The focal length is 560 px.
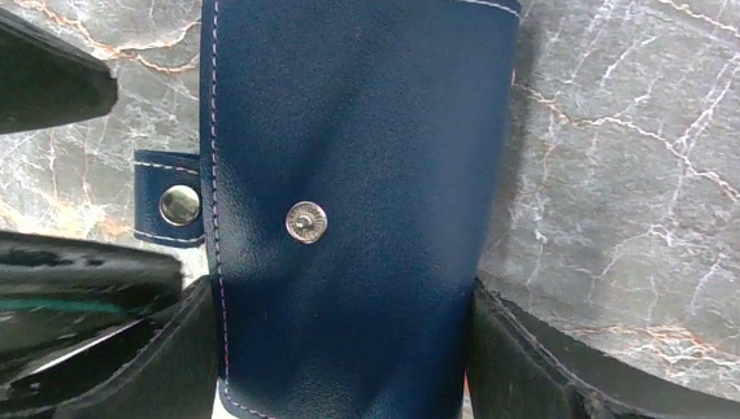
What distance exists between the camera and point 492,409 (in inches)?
4.55

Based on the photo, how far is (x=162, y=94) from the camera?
167 millimetres

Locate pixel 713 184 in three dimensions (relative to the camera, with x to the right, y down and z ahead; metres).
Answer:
(0.084, -0.006, 0.140)

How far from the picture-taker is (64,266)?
0.08m

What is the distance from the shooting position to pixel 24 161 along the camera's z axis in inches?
7.05

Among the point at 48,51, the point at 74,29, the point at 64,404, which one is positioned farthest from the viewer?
the point at 74,29

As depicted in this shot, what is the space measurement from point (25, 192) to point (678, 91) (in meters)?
0.20

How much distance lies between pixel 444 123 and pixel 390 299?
1.57 inches

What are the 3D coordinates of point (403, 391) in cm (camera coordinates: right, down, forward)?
(0.7, 4.0, 12.4)

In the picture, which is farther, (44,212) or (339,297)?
(44,212)

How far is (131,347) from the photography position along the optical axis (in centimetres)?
9.3

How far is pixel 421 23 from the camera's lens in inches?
4.74

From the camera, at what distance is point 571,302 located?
14.9 cm

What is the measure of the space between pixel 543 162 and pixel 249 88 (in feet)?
0.25

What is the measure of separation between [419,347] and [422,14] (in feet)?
0.23

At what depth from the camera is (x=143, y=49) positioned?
16.7cm

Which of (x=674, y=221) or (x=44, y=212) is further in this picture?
(x=44, y=212)

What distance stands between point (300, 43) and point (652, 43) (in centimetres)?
8.6

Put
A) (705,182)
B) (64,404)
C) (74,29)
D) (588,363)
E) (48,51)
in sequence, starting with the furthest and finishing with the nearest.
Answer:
(74,29), (705,182), (48,51), (588,363), (64,404)

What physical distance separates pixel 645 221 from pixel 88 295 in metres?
0.13

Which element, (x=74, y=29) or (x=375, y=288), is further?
(x=74, y=29)

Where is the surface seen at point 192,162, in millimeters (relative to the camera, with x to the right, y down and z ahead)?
(-42, -11, 130)

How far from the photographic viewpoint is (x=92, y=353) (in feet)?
0.30
